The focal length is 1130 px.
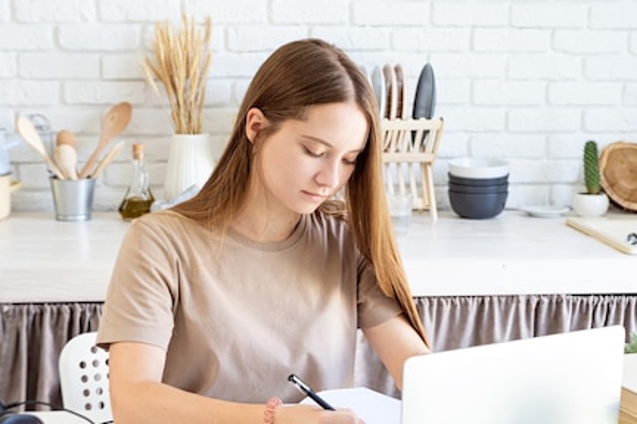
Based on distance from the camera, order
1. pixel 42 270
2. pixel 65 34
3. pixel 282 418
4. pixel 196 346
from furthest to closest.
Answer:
pixel 65 34 > pixel 42 270 > pixel 196 346 > pixel 282 418

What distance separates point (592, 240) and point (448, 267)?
53cm

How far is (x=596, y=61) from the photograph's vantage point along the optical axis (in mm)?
3454

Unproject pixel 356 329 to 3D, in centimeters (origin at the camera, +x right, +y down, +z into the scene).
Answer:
(7, 21, 205)

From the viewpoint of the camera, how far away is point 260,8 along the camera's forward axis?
3.32m

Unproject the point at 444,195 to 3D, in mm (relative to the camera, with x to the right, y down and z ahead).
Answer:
(389, -52, 3479)

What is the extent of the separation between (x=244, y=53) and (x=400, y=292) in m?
1.52

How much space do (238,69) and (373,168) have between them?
1.49 m

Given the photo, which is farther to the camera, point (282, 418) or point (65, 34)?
point (65, 34)

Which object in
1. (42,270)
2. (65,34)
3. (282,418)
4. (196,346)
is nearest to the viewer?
(282,418)

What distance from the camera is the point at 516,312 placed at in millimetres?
2825

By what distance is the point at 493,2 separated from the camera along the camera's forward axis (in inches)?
134

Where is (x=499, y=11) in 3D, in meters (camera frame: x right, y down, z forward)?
(0.54, -0.61, 3.40)

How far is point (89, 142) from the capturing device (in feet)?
11.0

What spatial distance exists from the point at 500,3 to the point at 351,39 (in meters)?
0.47

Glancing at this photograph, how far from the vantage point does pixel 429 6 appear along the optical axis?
3.38 metres

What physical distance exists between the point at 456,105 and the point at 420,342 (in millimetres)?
1558

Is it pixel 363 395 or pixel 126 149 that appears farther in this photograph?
pixel 126 149

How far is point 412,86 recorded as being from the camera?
11.2ft

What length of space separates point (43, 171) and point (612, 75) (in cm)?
175

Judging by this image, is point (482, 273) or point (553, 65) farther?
point (553, 65)

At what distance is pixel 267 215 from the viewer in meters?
1.98

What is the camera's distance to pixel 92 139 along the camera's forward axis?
335cm
